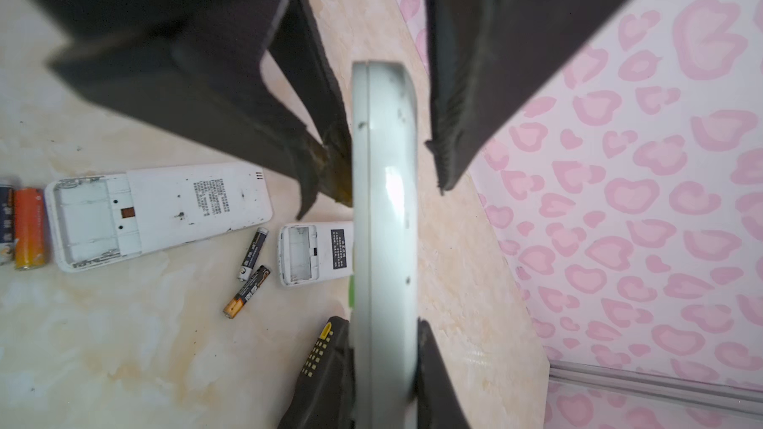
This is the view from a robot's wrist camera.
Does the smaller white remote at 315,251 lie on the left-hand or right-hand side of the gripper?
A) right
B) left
B
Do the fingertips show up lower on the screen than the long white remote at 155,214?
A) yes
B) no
A
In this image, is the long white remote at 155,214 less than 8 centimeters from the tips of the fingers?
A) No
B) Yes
A
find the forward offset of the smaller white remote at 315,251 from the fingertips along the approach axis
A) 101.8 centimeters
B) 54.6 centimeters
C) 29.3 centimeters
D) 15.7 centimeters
D
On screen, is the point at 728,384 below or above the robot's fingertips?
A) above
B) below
B
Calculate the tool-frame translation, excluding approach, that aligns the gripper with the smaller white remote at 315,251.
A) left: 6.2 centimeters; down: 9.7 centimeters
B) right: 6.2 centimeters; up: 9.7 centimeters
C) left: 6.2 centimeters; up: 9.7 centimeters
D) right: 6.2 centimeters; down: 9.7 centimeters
A
